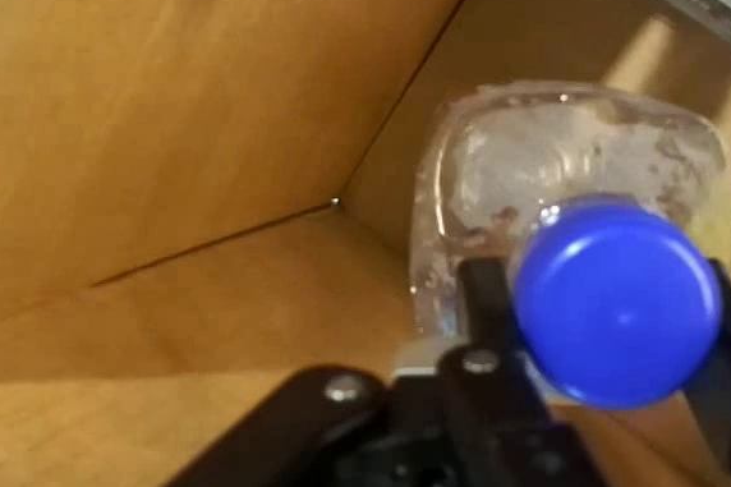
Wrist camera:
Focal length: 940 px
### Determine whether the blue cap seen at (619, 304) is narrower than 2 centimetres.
no

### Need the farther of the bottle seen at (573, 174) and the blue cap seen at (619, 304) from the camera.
the bottle

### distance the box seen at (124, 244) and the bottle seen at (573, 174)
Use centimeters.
13.2 centimetres

